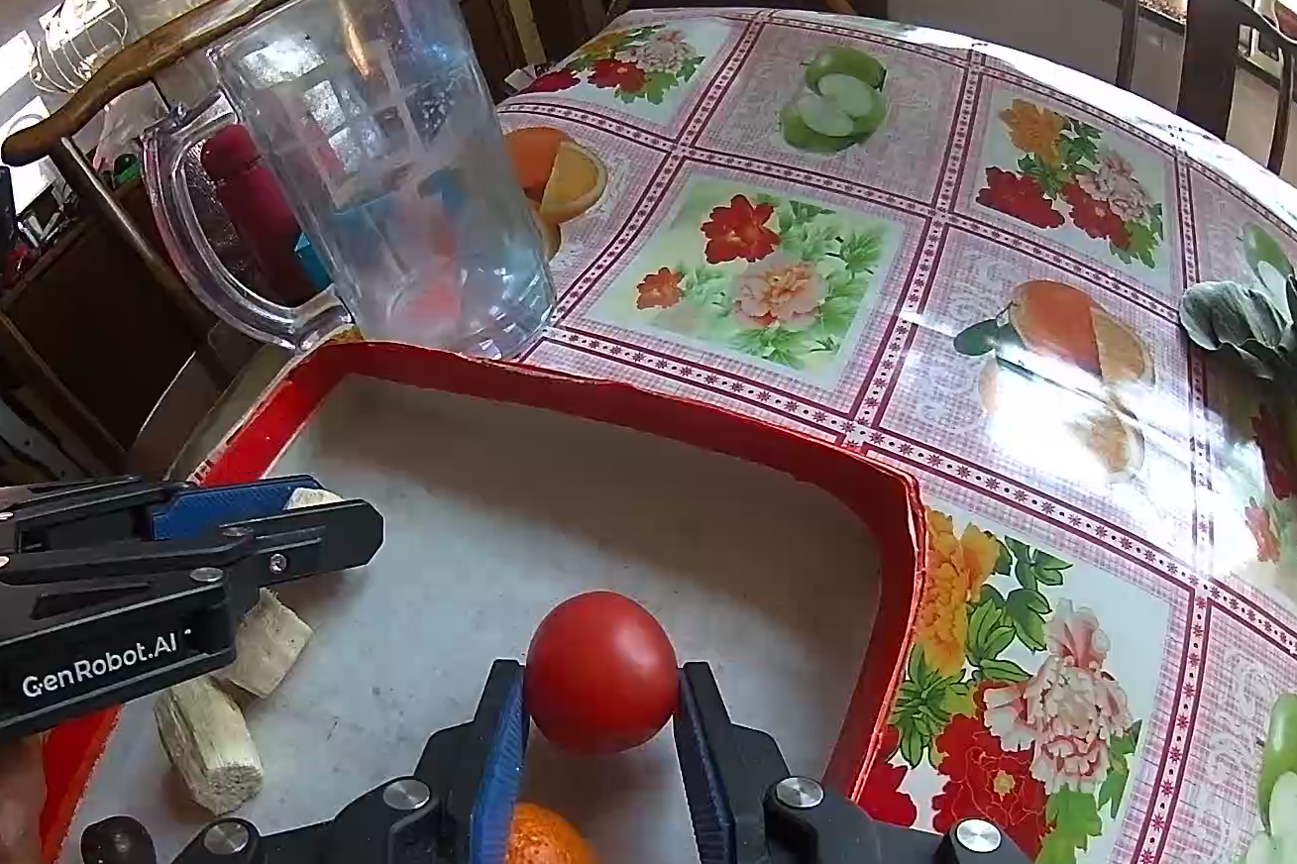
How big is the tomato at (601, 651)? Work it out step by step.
Actual size ≈ 3.2 cm
Opposite edges: (601, 591), (601, 752)
Size in the image = 752 − 591 = 161 px
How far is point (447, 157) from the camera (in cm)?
16.0
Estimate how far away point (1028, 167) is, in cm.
18.9
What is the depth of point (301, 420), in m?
0.206
